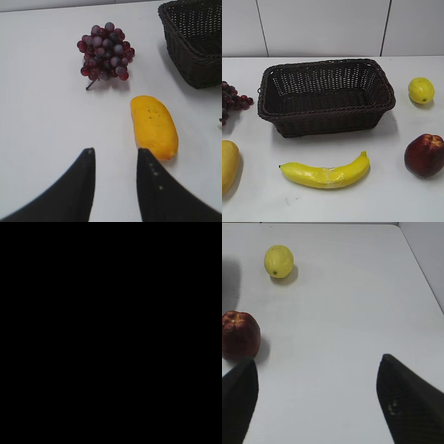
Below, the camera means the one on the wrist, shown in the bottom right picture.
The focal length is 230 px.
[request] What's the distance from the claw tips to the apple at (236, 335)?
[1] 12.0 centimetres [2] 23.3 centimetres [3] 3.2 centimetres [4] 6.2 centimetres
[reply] 2
